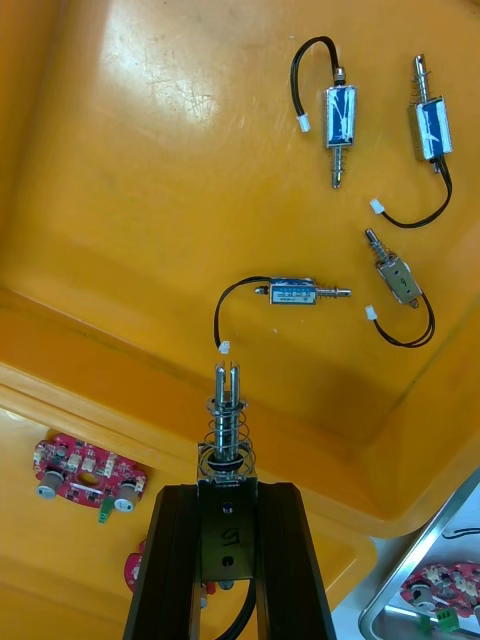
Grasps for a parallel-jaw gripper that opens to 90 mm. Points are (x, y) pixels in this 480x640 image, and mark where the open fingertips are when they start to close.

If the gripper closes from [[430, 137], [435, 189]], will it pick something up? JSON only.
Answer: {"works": false, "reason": "too_narrow"}

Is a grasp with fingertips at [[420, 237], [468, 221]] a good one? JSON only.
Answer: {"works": false, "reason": "misses"}

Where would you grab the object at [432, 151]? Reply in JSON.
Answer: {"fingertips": [[394, 149], [462, 125]]}

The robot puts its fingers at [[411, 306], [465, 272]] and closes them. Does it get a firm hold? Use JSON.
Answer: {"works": false, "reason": "slips"}

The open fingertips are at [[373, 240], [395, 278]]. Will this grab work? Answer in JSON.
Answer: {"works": false, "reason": "too_narrow"}

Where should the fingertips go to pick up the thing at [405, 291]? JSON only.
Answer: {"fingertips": [[365, 285], [418, 250]]}

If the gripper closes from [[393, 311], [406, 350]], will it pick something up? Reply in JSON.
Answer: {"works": true}

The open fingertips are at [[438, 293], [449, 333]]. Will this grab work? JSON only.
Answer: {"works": false, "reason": "slips"}

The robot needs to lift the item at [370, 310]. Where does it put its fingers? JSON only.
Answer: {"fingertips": [[367, 342], [440, 285]]}

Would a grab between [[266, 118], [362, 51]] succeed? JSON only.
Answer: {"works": true}

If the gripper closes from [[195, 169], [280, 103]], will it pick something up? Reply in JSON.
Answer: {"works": false, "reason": "finger_hits_object"}

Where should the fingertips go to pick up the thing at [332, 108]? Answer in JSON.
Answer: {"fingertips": [[284, 148], [375, 85]]}

